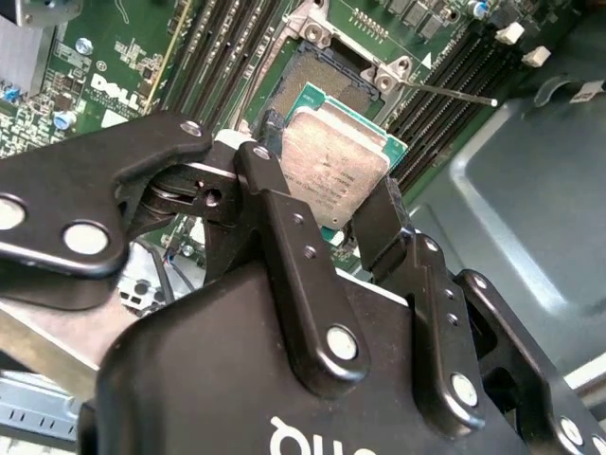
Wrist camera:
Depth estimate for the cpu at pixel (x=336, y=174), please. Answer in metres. About 0.150 m.
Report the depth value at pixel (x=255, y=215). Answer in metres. 0.093 m from the camera.
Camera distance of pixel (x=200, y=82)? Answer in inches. Looks like 8.1 in.
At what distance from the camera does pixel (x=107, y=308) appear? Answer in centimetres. Roughly 6.6 cm.
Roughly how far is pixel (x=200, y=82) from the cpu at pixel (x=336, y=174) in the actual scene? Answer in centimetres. The distance is about 10.6 cm.
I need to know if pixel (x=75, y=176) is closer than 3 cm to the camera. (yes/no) No.
